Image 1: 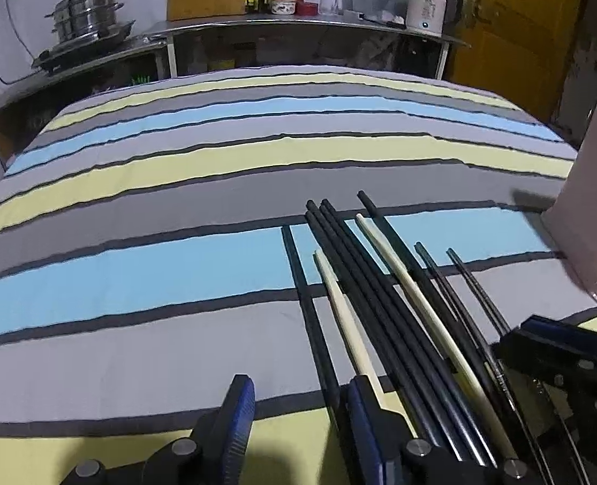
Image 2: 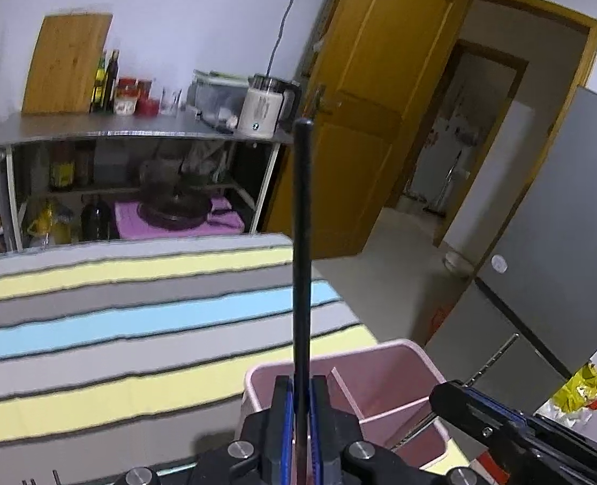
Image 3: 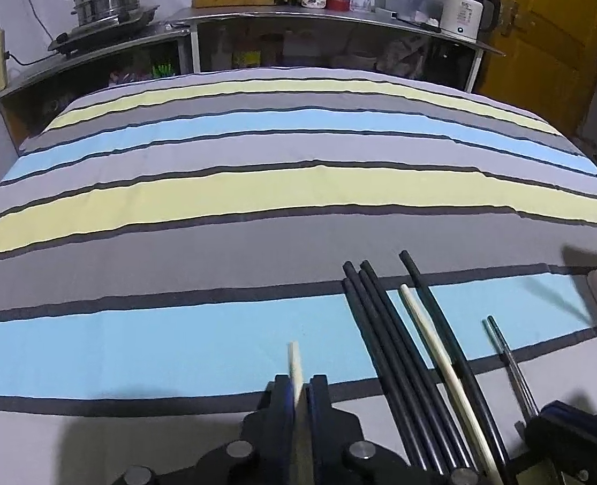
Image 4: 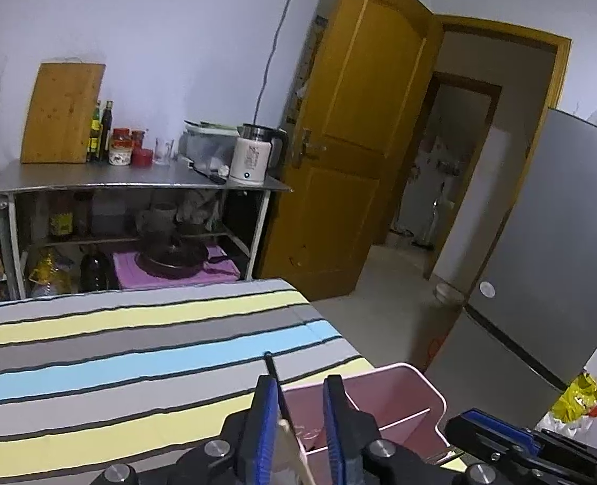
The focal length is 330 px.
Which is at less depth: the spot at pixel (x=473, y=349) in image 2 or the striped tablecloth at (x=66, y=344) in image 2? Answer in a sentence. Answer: In the comparison between the spot at pixel (x=473, y=349) in image 2 and the striped tablecloth at (x=66, y=344) in image 2, the closer to the camera is the striped tablecloth at (x=66, y=344) in image 2.
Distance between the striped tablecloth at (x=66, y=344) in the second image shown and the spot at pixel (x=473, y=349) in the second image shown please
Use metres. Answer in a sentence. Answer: The direct distance between the striped tablecloth at (x=66, y=344) in the second image shown and the spot at pixel (x=473, y=349) in the second image shown works out to 1.157 m.
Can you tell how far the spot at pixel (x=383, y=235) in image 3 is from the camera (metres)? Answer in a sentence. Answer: The spot at pixel (x=383, y=235) in image 3 appears at a camera distance of 0.182 m.
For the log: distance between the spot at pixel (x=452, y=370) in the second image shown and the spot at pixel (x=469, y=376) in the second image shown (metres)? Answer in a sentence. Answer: The spot at pixel (x=452, y=370) in the second image shown and the spot at pixel (x=469, y=376) in the second image shown sit about 0.081 m from each other.
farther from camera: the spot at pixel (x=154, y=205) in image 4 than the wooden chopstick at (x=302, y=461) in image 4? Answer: yes
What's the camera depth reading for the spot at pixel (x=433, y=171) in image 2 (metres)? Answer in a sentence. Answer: From the lens, the spot at pixel (x=433, y=171) in image 2 is about 3.585 m away.
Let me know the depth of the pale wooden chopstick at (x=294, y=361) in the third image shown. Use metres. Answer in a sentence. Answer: The depth of the pale wooden chopstick at (x=294, y=361) in the third image shown is 0.128 m.
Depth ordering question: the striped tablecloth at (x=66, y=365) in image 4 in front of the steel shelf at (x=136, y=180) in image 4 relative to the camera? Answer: yes
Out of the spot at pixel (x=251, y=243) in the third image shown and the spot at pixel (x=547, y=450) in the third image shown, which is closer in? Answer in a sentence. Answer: From the camera's viewpoint, the closer of the spot at pixel (x=251, y=243) in the third image shown and the spot at pixel (x=547, y=450) in the third image shown is the spot at pixel (x=547, y=450) in the third image shown.
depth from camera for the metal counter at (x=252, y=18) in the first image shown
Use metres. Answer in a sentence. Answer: From where the picture was taken, the metal counter at (x=252, y=18) in the first image shown is about 0.974 m away.
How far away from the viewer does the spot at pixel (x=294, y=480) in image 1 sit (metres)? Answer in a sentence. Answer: The spot at pixel (x=294, y=480) in image 1 sits 0.093 m from the camera.
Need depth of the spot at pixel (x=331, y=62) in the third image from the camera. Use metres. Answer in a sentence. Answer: The spot at pixel (x=331, y=62) in the third image is at a depth of 1.290 m.
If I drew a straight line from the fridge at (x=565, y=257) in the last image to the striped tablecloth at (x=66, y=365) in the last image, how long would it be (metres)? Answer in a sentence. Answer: A string stretched from the fridge at (x=565, y=257) in the last image to the striped tablecloth at (x=66, y=365) in the last image would measure 1.204 m.
